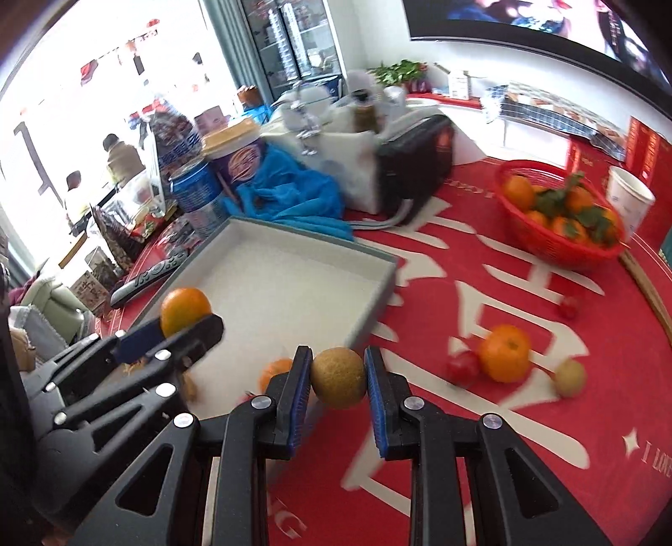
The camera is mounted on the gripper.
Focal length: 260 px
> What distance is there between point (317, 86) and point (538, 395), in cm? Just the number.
35.0
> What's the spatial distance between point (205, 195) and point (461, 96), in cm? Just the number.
161.6
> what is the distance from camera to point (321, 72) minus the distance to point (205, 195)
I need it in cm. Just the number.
124.0
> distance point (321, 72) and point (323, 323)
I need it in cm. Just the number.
215.2
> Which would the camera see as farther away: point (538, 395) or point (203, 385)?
point (203, 385)
